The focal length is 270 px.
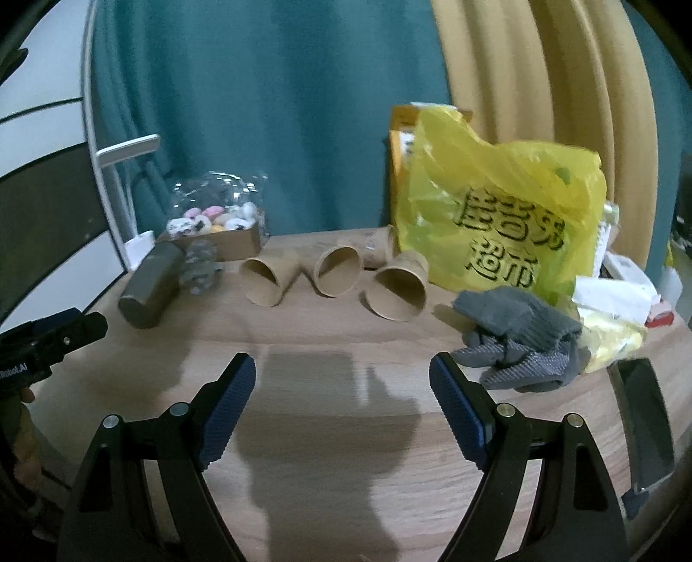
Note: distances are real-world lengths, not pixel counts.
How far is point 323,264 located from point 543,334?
0.286m

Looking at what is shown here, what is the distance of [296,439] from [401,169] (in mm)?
429

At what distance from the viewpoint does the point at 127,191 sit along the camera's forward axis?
45.7 centimetres

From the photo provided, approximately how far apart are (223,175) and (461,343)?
537 mm

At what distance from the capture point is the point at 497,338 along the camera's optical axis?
9.27 inches

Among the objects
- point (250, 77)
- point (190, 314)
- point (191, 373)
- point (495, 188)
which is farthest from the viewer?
point (250, 77)

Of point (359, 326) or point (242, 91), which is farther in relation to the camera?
point (242, 91)

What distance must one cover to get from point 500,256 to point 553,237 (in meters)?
0.078

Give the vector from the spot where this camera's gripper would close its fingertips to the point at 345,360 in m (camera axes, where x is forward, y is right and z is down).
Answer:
(0.141, 0.003, 0.043)

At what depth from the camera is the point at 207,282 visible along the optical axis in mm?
420

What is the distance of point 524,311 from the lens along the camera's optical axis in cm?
21.6

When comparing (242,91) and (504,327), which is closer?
(504,327)

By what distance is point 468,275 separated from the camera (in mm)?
326

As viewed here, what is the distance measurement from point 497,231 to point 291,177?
43.2 cm

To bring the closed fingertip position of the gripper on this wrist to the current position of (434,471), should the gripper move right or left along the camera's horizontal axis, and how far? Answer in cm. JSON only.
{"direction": "right", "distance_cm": 6.9}

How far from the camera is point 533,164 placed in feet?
0.689

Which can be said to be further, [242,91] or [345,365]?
[242,91]

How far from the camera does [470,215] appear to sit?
0.325m

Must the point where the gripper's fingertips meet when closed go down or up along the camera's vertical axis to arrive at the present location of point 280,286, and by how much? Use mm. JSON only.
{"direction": "up", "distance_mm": 33}

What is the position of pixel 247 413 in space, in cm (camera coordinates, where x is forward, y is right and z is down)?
(22.1, -9.0, 12.4)

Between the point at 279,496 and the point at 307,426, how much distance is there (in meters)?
0.071

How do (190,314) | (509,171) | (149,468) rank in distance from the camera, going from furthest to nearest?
(190,314), (509,171), (149,468)

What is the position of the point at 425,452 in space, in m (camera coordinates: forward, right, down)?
(0.173, 0.066, 0.134)

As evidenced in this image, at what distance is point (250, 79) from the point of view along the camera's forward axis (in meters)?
0.404

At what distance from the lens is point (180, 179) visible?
0.507 metres

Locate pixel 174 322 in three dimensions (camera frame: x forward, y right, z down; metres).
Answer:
(0.349, -0.258, 0.060)

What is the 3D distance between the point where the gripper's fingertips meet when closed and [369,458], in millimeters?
114
